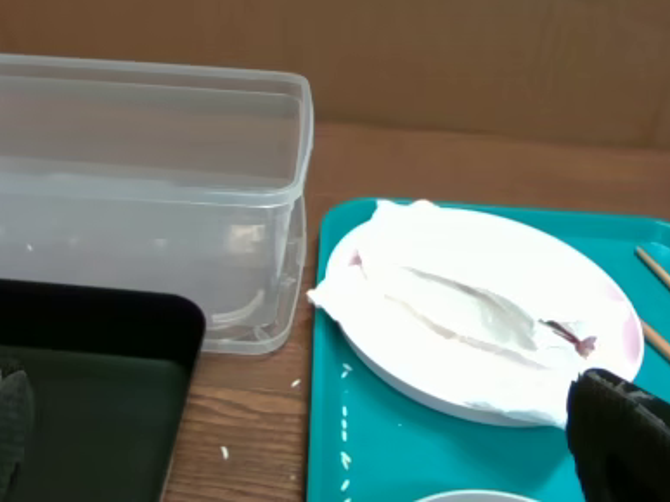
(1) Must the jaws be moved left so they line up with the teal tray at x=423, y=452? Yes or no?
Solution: no
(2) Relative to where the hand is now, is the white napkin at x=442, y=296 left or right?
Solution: right
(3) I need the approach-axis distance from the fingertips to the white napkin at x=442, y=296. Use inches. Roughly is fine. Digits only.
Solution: 8
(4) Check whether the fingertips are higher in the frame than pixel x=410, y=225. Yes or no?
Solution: no
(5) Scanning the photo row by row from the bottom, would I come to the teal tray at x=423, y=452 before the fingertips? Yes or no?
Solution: yes
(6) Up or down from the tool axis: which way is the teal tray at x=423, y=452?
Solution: down
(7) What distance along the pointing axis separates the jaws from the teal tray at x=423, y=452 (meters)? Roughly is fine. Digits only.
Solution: 0.12
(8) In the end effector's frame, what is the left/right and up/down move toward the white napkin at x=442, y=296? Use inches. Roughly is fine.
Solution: right by 3; down by 5
